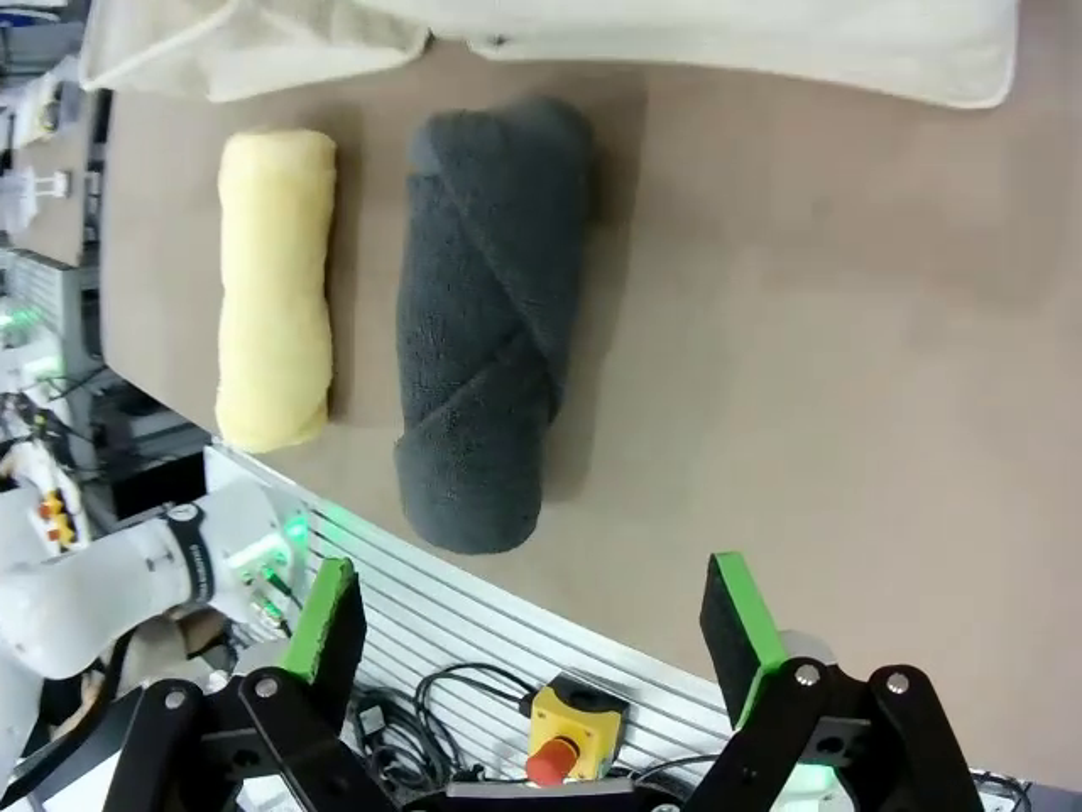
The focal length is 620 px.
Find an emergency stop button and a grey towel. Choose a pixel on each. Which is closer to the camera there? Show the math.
Emergency stop button: pixel (563, 746), depth ~ 49.5 cm
Grey towel: pixel (487, 320), depth ~ 26.5 cm
Depths: 26.5 < 49.5
Answer: grey towel
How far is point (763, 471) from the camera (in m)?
0.282
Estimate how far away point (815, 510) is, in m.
0.271
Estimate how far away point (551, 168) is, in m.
0.243
